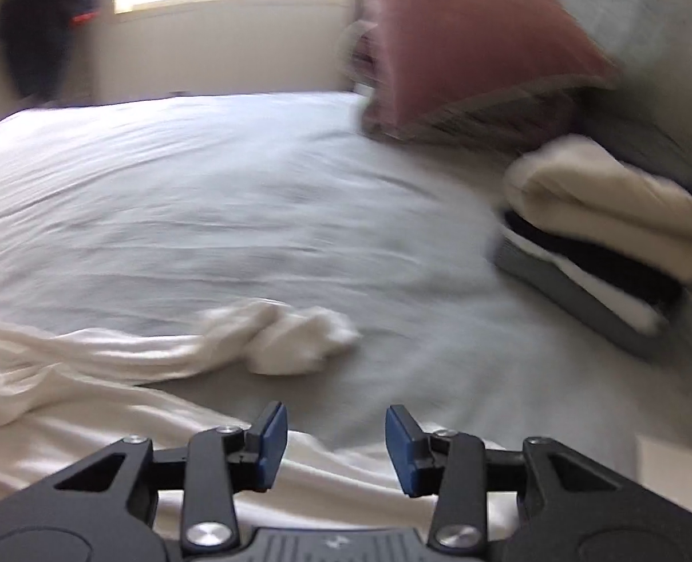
point <35, 505> observed depth - 0.047 meters.
viewer distance to point <368, 460> - 0.227 meters.
point <557, 186>-point <657, 186> closer to camera - Point <657, 186>.
closer one (point <511, 280>, point <346, 347>) - Point <346, 347>.
point <640, 373> observed depth - 0.290 meters.
point <640, 373> to point <657, 186> dist - 0.155 meters.
range point <346, 347> to point <35, 505> - 0.270 meters.
